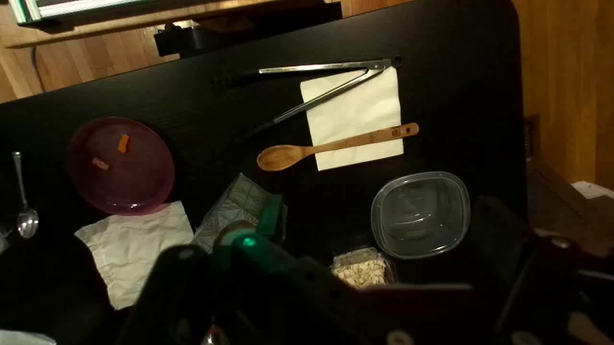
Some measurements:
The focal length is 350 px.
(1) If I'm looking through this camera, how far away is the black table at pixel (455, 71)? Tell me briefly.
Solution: I'd estimate 0.63 meters.
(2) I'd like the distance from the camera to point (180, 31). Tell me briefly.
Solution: It's roughly 1.17 meters from the lens.
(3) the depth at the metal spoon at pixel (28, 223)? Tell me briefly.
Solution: Its depth is about 0.66 meters.
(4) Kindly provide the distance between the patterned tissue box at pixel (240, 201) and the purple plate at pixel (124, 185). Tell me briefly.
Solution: About 0.26 meters.
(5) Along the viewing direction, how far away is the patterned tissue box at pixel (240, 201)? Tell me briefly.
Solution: I'd estimate 0.56 meters.
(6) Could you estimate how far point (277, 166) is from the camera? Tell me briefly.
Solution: Around 0.66 meters.
